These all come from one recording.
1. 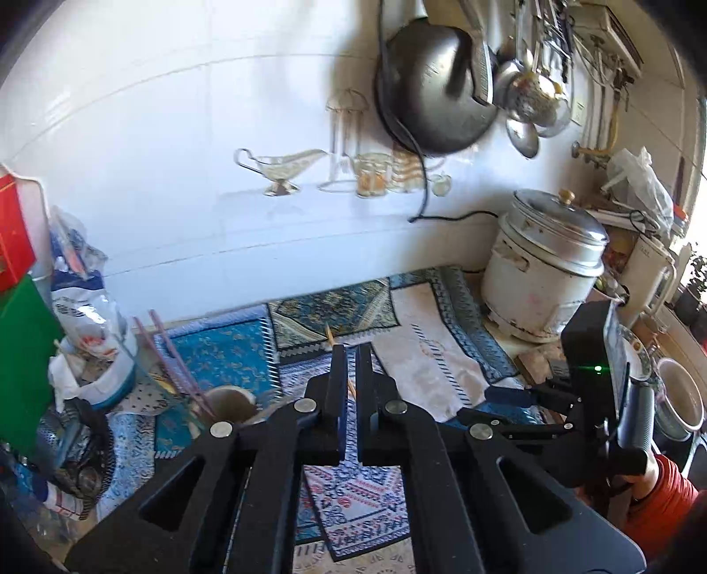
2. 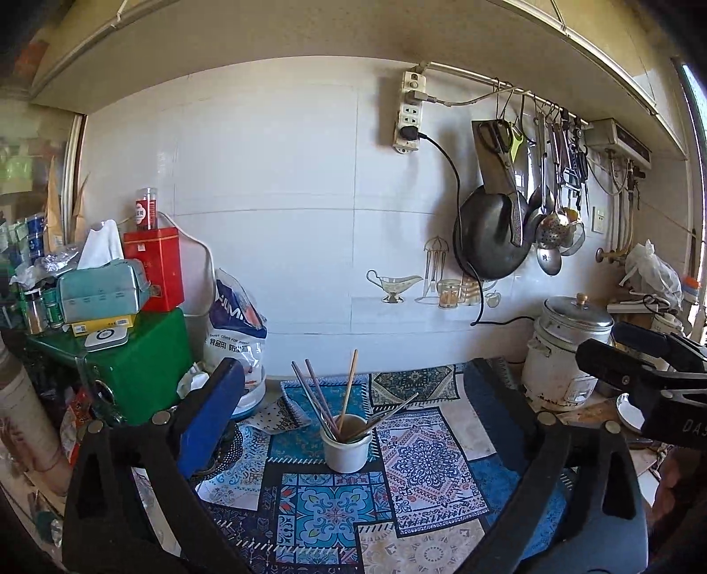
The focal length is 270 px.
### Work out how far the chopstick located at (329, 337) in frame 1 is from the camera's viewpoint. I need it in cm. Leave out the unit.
50.5

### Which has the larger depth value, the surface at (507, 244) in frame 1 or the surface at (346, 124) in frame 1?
surface at (507, 244) in frame 1

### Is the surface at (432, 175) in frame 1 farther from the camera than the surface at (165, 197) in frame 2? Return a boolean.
False

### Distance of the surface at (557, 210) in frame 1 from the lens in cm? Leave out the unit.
38.3

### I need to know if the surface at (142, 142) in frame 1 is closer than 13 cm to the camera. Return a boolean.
False

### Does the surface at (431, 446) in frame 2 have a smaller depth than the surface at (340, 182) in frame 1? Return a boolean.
False

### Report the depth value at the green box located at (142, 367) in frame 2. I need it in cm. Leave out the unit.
38.0

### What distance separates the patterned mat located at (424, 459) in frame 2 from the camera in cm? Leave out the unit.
46.5

